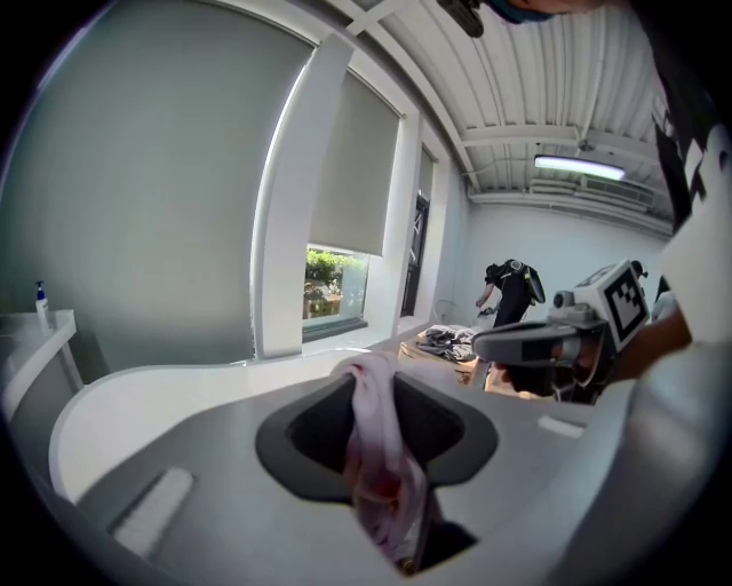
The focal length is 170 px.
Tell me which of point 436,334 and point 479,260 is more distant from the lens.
point 479,260
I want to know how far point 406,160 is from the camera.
126 centimetres
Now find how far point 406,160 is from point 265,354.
173 centimetres
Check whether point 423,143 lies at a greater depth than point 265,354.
yes
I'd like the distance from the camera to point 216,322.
65 centimetres
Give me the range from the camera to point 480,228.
277 centimetres
